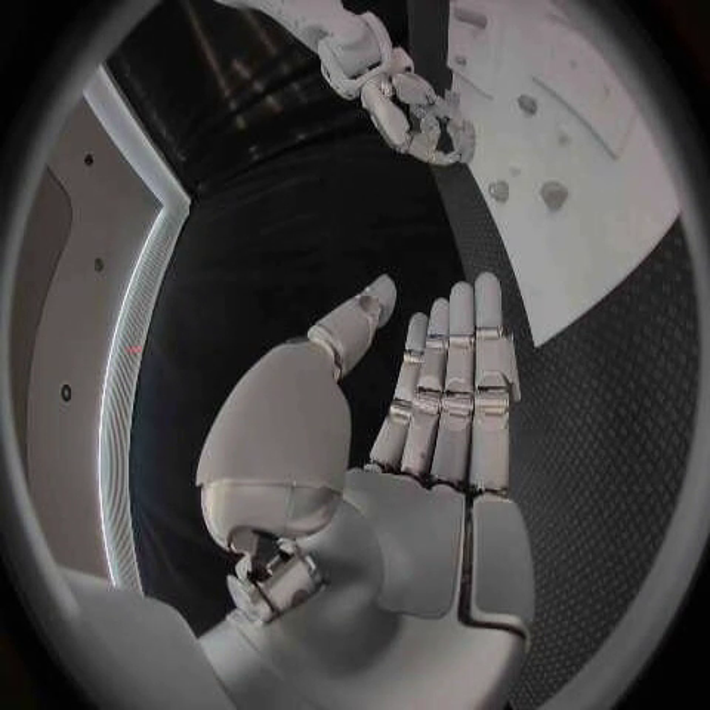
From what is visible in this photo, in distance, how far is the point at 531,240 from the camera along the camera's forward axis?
152 mm

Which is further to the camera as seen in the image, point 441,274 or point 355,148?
point 355,148

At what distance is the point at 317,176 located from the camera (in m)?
0.962

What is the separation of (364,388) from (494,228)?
45.7cm

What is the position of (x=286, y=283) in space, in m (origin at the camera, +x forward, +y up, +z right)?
(0.756, 0.232, -0.289)

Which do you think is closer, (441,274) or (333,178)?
(441,274)

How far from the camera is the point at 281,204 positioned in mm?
929

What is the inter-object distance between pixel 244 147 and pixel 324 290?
1.298m

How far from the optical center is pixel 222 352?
2.314ft

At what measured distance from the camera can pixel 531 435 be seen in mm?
181

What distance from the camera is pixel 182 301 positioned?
0.849 metres

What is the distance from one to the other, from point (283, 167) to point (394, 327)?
119.0 centimetres

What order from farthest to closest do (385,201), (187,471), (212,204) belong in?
(212,204), (385,201), (187,471)

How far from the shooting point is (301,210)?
885mm

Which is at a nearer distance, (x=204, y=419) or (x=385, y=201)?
(x=204, y=419)

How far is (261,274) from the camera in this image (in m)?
0.796

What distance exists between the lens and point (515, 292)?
203 millimetres

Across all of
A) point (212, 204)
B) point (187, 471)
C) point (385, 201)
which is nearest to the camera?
point (187, 471)

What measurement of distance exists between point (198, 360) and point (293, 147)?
1318mm

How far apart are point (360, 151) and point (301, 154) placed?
0.426m

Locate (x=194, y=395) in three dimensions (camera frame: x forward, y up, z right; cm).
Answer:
(66.4, -13.0, -67.7)

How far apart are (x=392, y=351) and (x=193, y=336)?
35.13 inches

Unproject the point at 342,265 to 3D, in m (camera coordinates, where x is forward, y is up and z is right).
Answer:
(0.742, 0.276, -0.063)
